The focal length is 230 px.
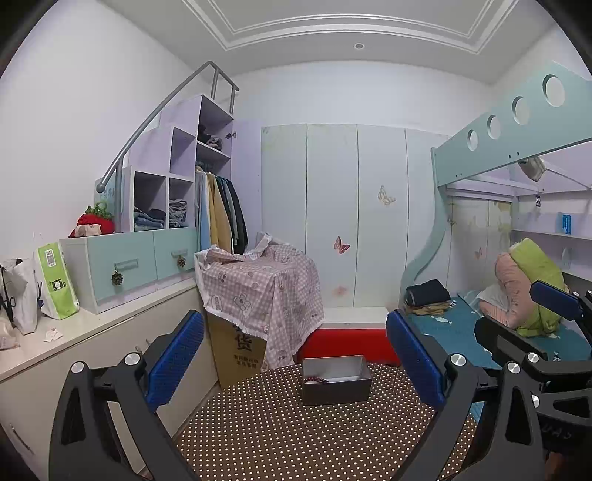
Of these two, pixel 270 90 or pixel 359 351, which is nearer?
pixel 359 351

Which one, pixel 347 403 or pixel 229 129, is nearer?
pixel 347 403

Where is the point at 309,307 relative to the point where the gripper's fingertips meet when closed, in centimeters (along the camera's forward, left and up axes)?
(136.0, -8.5, -36.2)

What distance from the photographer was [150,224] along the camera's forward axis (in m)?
0.93

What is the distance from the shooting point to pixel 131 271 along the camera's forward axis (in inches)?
31.37

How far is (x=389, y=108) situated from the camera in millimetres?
1559

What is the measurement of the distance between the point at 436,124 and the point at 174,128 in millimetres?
1981

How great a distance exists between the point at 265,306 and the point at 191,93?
196.5 cm

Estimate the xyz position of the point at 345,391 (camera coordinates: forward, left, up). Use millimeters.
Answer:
(402, -100, -297)

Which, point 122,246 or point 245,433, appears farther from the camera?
point 122,246

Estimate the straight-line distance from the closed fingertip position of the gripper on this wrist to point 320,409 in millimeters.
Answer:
399

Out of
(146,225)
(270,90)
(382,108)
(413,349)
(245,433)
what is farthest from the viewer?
(270,90)

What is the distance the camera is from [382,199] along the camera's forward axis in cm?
165.4

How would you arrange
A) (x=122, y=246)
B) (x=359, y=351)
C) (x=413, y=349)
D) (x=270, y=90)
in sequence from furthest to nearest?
(x=270, y=90), (x=359, y=351), (x=122, y=246), (x=413, y=349)

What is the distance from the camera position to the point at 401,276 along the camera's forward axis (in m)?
1.69

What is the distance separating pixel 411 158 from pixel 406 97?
604 millimetres

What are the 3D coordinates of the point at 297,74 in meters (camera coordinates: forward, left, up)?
(1.664, -0.008, 1.597)

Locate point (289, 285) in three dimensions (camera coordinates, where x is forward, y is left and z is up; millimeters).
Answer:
(1207, 41, -198)

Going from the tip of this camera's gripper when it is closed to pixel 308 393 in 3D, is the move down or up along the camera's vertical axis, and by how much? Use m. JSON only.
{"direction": "down", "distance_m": 0.269}

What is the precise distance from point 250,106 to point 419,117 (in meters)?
1.50

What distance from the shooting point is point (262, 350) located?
1144mm

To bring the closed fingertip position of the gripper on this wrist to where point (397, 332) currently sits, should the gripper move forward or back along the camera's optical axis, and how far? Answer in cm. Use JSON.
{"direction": "back", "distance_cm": 3.8}

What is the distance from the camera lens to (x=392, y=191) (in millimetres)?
1631

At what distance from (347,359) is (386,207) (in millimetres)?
1420

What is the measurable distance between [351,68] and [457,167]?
1.31 metres

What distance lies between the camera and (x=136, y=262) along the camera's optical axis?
83.1 cm

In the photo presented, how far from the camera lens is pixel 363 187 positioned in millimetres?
1672
